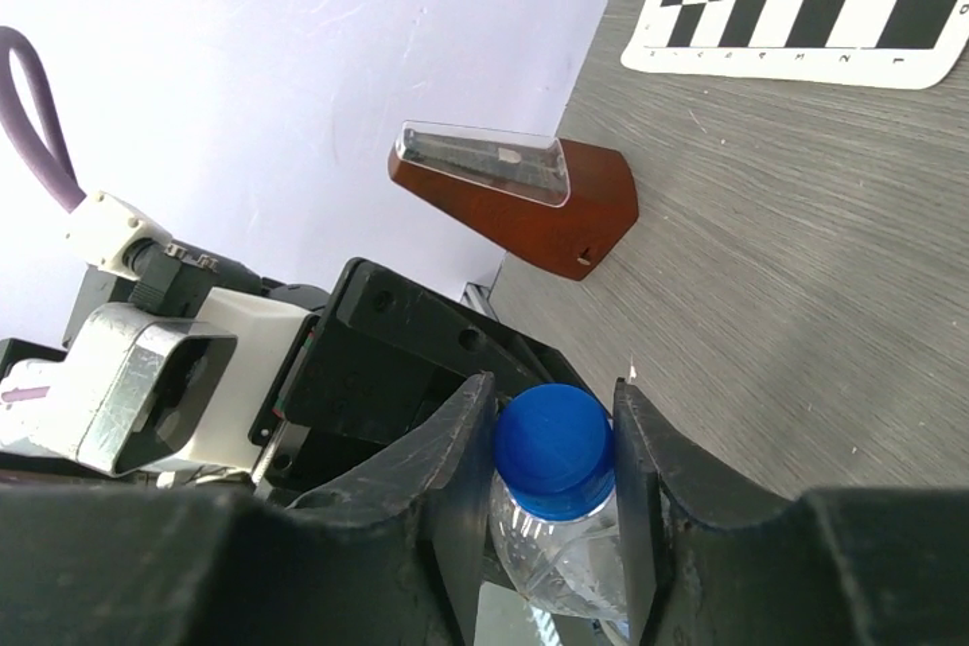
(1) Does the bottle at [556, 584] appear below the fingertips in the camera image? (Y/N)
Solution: Y.
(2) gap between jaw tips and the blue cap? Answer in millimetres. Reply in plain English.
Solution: 22 mm in a straight line.
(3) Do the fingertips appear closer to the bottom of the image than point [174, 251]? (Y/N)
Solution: Y.
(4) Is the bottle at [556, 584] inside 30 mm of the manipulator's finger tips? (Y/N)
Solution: N
